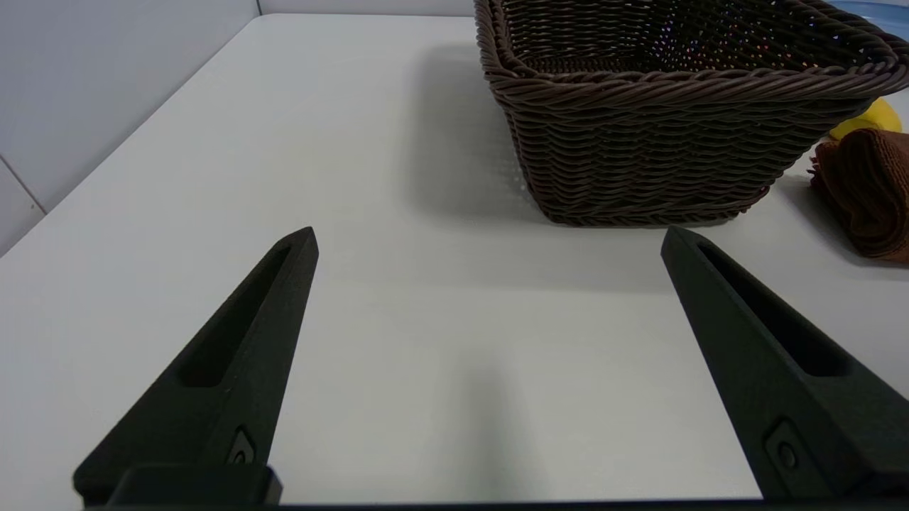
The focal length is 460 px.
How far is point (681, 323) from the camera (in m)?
0.231
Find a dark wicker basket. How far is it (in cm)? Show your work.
Pixel: (682, 143)
Edge pixels: (504, 113), (859, 113)
Size in the image = 859 − 504 = 355 px
Real size ≈ 16.2 cm
Depth = focal length × real size ÷ size in the image = 460 × 16.2 ÷ 355 = 21.0 cm
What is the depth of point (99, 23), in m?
0.330
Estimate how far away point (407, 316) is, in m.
0.232
